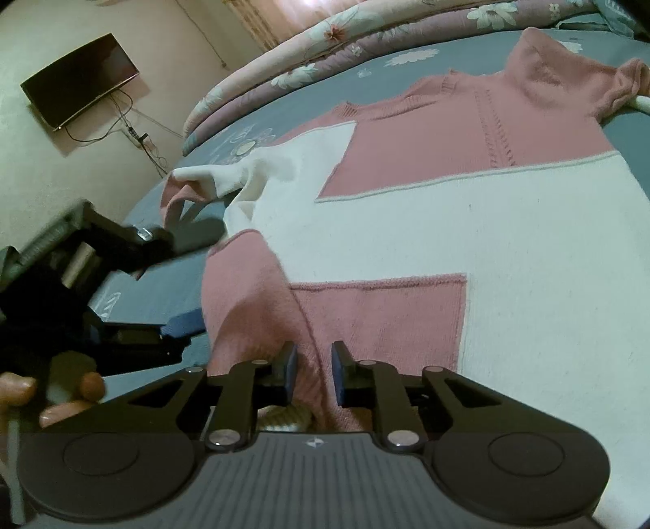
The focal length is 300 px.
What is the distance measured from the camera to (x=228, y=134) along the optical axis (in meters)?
0.92

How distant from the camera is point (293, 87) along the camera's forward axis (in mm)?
936

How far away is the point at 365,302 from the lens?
0.18 metres

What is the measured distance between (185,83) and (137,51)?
491mm

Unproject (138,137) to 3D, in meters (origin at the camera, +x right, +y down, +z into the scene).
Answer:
(-1.090, -0.880, 1.509)

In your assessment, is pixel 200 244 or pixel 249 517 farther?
pixel 200 244

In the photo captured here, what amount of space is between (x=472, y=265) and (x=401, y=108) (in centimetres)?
30.1

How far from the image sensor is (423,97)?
346mm

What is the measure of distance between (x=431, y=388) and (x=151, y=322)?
342 mm

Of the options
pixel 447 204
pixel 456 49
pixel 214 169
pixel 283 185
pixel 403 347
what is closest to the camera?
pixel 403 347

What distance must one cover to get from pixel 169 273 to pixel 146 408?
1.183 feet

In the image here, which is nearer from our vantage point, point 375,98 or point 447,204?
point 447,204

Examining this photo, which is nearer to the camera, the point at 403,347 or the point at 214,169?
the point at 403,347

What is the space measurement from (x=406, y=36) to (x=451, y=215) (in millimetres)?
858

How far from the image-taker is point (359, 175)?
0.922 ft

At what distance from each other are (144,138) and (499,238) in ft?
6.57

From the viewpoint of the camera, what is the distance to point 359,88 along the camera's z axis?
1.803 ft

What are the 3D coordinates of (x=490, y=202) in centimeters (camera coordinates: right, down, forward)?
(11.9, -5.1, 17.4)

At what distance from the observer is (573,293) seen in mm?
110

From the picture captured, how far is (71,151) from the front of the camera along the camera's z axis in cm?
119.5

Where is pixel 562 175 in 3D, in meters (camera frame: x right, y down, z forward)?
(0.176, -0.073, 0.151)

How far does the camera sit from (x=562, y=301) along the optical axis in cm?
11.1

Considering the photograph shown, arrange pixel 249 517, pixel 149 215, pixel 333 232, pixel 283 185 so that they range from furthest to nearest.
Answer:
pixel 149 215 → pixel 283 185 → pixel 333 232 → pixel 249 517
